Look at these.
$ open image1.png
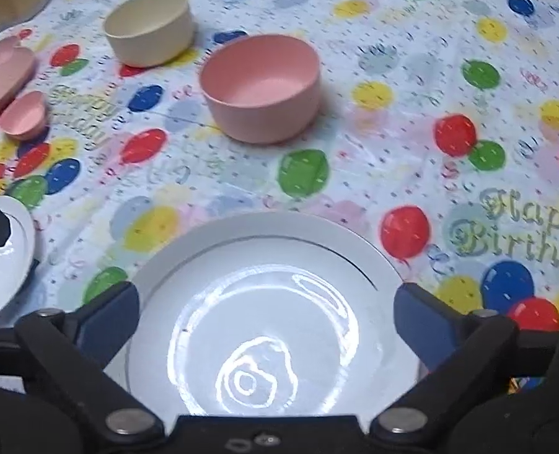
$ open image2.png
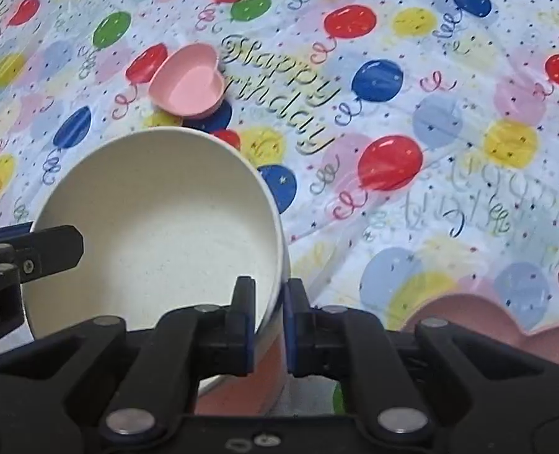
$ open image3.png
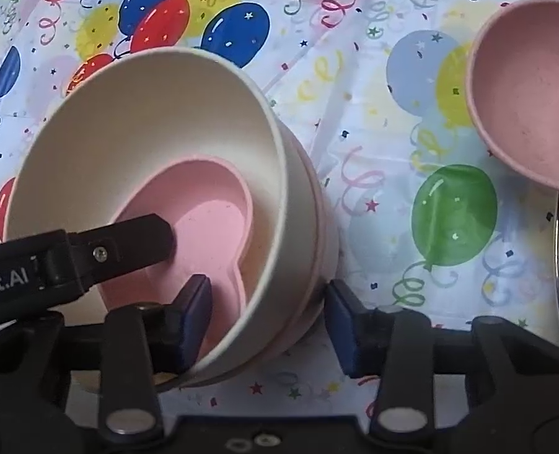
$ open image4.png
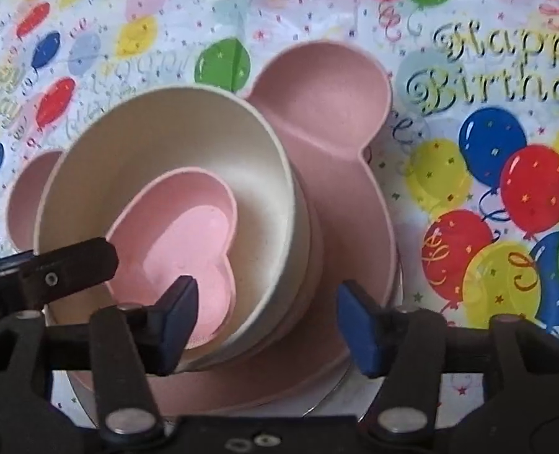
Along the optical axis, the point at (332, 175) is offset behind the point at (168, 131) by 5.9 cm.
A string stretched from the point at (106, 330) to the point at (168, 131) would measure 9.9 cm.
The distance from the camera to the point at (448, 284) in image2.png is 27.9 cm.
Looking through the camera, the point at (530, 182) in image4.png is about 22.9 cm away.
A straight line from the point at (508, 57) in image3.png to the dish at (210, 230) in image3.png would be 11.8 cm long.
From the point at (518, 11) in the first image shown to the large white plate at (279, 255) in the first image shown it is 45.0 cm.
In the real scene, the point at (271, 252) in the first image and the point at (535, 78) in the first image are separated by 33.7 cm, point to point.
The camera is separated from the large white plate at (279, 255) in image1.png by 31.9 cm.
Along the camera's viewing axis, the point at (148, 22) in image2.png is 42.1 cm out.
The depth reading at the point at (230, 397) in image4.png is 20.5 cm.
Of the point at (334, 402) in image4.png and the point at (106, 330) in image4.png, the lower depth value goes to the point at (106, 330) in image4.png.
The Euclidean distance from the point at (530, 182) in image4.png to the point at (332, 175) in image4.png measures 11.4 cm.
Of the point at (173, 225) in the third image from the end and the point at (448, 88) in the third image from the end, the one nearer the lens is the point at (173, 225) in the third image from the end.
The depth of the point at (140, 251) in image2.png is 18.9 cm.
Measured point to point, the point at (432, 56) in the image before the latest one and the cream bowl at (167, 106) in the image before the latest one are 13.3 cm apart.
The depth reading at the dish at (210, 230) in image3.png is 14.8 cm.
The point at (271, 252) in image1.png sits 32.1 cm from the camera.
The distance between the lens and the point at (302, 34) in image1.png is 50.2 cm.
